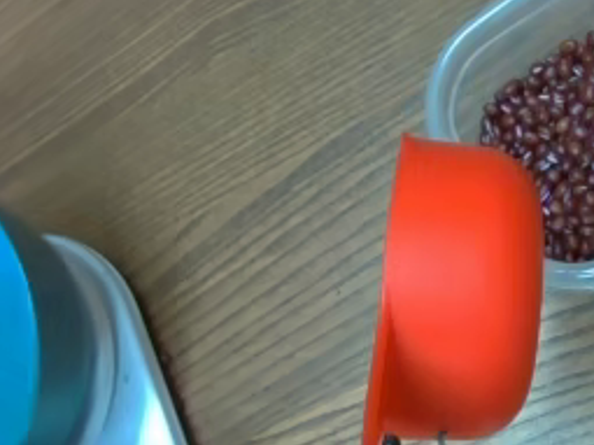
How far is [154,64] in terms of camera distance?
449mm

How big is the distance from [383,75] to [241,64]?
8.4 cm

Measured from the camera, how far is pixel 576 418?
30.6 cm

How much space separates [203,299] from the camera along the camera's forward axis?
0.401 meters

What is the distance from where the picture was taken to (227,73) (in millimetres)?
425

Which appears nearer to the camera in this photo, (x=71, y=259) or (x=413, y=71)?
(x=413, y=71)

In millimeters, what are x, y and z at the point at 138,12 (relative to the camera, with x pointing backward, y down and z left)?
(-463, -123, 91)

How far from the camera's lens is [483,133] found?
1.026ft

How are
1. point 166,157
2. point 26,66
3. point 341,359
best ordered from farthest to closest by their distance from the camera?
point 26,66
point 166,157
point 341,359

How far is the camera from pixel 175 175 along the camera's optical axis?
1.397 ft

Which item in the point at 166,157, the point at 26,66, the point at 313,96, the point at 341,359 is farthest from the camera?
the point at 26,66

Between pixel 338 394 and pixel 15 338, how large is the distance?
0.167 metres

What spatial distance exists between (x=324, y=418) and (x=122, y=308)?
4.64 inches

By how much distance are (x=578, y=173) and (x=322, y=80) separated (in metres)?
0.160

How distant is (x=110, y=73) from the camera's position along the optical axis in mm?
463

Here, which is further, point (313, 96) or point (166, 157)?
point (166, 157)

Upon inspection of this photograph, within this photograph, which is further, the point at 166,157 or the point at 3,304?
the point at 166,157

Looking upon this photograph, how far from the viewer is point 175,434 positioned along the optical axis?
1.216ft

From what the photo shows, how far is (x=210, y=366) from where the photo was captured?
1.279ft

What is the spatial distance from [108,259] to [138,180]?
47mm

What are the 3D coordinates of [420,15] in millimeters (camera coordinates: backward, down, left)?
(-381, -104, -63)

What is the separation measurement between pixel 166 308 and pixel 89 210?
0.080 meters

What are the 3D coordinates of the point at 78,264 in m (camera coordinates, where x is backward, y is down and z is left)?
(-0.403, 0.022, 0.110)
